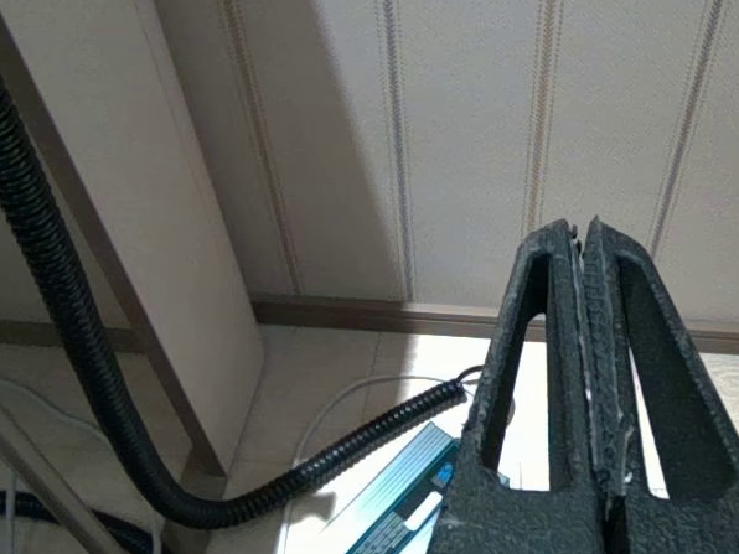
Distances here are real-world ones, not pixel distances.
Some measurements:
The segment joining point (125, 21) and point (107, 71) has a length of 5.6cm.
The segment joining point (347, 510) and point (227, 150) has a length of 37.8cm.
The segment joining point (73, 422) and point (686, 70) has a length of 74.6cm.
